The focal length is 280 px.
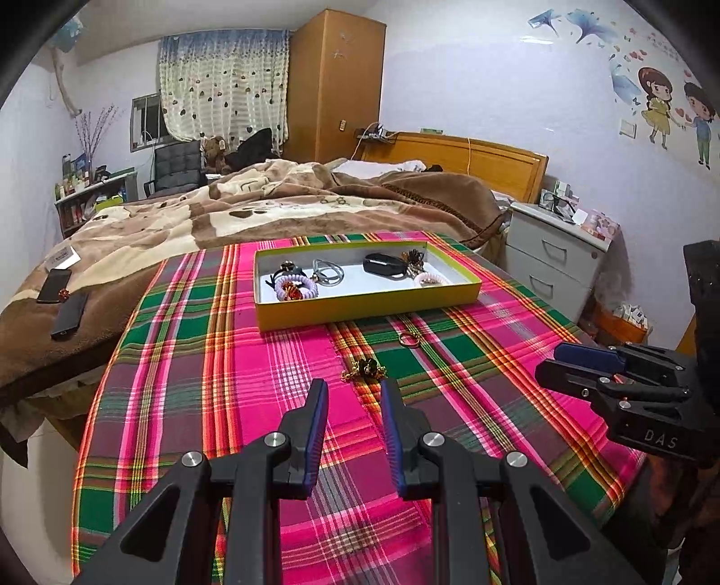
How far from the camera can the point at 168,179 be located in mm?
1773

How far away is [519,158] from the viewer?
1.053 m

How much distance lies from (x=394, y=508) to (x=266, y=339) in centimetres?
19.3

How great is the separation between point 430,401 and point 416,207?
2.979ft

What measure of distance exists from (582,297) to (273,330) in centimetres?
98.3

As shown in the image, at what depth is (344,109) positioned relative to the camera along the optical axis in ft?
5.672

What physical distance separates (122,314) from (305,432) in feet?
1.725

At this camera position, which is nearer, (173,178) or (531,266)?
(531,266)

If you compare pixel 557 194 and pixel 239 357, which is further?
pixel 557 194

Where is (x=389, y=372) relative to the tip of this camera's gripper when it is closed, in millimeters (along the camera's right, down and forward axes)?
(30, 17, 112)

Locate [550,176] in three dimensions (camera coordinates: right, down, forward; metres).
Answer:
(0.968, -0.693, 1.001)

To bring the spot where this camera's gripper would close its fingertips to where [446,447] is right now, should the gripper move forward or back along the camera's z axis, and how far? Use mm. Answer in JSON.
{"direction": "back", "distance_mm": 57}

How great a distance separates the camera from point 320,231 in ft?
2.432

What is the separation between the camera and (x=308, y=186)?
1140 mm

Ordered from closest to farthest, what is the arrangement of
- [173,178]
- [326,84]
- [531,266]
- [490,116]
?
[531,266] < [490,116] < [326,84] < [173,178]

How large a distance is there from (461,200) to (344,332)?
895 mm

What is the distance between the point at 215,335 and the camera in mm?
262

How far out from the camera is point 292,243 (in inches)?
19.13

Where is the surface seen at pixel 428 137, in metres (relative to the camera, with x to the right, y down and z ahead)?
(0.465, -1.154, 1.495)

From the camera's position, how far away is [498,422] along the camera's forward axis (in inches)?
7.73

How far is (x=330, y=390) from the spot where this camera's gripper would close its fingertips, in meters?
0.097

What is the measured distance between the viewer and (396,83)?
1593 mm

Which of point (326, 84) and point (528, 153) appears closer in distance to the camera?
point (528, 153)

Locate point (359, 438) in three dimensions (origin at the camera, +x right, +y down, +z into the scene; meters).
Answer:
(0.002, 0.089, 0.184)

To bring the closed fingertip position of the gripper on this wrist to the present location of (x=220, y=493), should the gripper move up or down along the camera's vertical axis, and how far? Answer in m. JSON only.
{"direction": "down", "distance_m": 0.018}

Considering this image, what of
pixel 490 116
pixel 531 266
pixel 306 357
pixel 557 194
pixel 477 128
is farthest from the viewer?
pixel 477 128

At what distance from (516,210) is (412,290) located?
33.13 inches
